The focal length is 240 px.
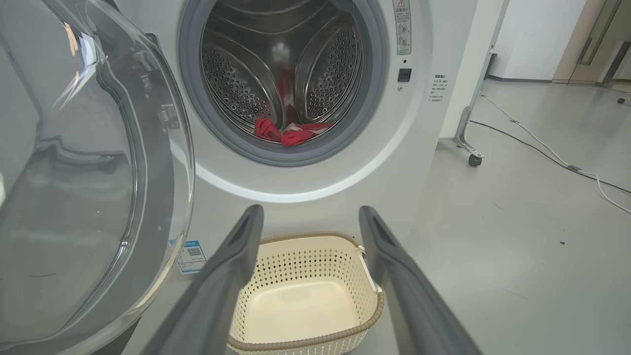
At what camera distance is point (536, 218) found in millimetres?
769

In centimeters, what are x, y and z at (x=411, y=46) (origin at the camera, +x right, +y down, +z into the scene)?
(15.0, -19.7, 36.9)

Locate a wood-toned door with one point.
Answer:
(591,39)

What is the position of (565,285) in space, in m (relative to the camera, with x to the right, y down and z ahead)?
(0.613, 0.273, 0.557)

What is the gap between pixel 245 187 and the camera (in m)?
0.463

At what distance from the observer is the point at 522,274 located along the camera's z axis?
589 mm

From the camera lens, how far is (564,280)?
571 mm

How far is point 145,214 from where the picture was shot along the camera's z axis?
0.269 m

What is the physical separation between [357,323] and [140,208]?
1.396 feet

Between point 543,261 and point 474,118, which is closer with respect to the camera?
point 543,261

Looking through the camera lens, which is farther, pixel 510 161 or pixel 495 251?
pixel 510 161

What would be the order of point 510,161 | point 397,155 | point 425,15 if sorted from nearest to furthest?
point 425,15
point 397,155
point 510,161

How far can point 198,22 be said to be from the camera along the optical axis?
1.034 feet

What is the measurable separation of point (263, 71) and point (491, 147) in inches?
46.74

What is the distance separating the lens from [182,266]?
1.725 feet

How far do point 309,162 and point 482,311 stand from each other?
490mm

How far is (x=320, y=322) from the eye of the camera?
0.478 m

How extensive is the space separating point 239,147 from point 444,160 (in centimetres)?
98.0
